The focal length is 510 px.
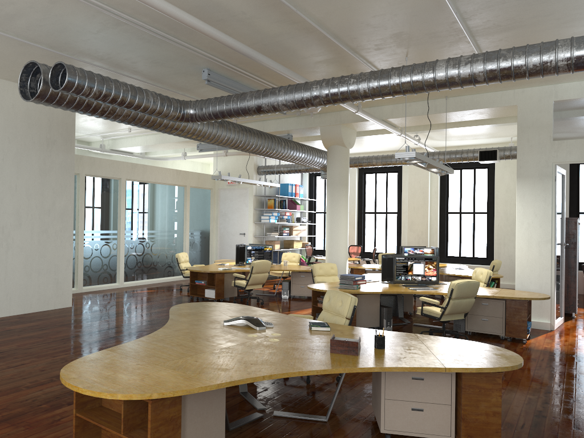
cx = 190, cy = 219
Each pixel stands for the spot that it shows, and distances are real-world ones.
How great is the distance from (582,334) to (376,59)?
237 inches

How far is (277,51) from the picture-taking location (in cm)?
766

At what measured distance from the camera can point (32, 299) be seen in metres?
9.99

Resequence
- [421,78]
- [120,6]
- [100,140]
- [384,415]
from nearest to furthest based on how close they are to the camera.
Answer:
[384,415] < [421,78] < [120,6] < [100,140]

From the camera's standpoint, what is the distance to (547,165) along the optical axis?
361 inches

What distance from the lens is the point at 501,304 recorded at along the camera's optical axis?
8.27 meters

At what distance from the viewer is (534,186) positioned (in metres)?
9.29

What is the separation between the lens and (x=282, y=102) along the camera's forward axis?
6812 mm

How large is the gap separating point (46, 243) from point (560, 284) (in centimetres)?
1007

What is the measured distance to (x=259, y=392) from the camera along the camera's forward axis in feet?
17.9

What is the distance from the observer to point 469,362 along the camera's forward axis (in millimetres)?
4053

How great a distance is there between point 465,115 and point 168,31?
22.7 feet

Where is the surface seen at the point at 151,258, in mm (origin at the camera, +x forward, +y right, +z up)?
(15127, -1183, -1185)

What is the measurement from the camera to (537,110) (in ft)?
30.5

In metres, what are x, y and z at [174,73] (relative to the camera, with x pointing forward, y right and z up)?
(8.85, -0.28, 2.55)

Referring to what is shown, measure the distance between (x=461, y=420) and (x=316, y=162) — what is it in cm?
939

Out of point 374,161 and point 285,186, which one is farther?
point 285,186

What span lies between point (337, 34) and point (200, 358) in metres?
5.04

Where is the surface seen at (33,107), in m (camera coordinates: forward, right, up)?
(9.96, -3.10, 2.19)

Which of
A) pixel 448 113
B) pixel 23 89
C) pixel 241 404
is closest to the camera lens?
pixel 241 404

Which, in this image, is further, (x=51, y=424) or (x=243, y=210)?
(x=243, y=210)

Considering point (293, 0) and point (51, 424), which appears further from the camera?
point (293, 0)

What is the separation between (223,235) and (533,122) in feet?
32.4
